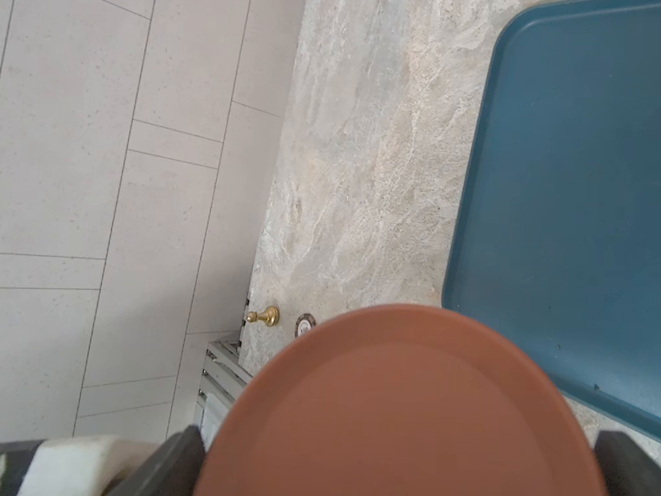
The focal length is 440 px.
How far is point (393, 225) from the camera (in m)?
0.463
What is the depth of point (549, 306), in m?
0.335
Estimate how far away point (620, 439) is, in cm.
8.9
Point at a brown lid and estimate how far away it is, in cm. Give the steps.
Location: (399, 447)
Opposite edges: (215, 437), (584, 437)
Span in pixels = 584 - 215 = 369 px
Physical span ≈ 6.9 cm
Distance = focal length × physical span / span in pixels = 440 × 6.9 / 369 = 8.2 cm
